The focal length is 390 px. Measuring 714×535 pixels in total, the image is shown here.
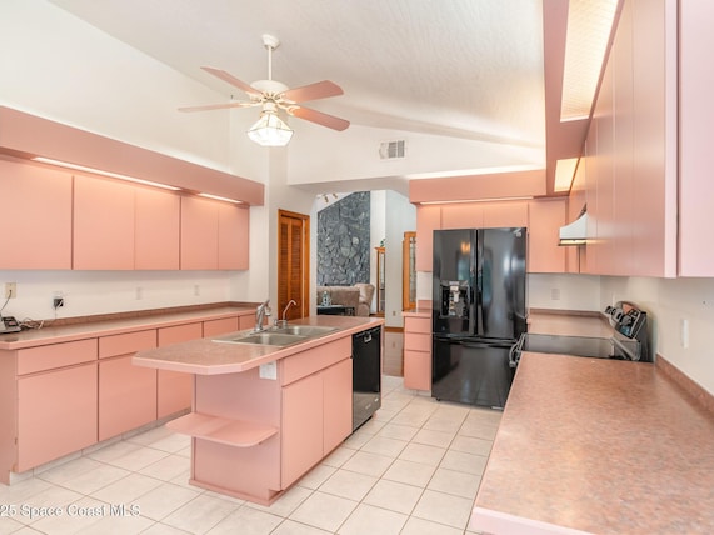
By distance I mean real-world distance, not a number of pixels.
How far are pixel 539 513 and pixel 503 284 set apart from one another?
3277 millimetres

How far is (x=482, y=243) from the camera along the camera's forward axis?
394 cm

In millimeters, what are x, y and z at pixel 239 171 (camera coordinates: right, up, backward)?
(-1411, 1155, -4813)

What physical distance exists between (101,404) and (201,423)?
1.13 metres

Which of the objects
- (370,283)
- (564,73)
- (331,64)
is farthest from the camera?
(370,283)

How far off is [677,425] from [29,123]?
3.78m

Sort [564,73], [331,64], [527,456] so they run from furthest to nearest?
[331,64]
[564,73]
[527,456]

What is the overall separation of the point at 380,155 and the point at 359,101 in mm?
918

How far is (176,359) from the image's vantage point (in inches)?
81.0

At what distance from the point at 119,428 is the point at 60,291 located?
1.20 m

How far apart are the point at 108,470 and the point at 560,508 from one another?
3.06m

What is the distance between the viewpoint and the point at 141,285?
3942 millimetres

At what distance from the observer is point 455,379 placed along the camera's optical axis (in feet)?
13.2

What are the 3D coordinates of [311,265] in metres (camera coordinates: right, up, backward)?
(-0.63, 0.03, -5.62)

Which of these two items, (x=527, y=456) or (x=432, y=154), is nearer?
(x=527, y=456)

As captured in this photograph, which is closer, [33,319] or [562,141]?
[562,141]

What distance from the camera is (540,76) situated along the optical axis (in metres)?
2.38

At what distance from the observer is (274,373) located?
7.70 ft

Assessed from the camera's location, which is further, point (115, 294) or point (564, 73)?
point (115, 294)

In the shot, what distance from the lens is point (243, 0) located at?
8.11ft

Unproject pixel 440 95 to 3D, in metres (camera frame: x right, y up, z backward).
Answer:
(0.68, 1.38, -3.15)

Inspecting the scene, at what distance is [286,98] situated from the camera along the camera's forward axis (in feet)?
8.57

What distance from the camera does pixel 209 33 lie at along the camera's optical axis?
120 inches
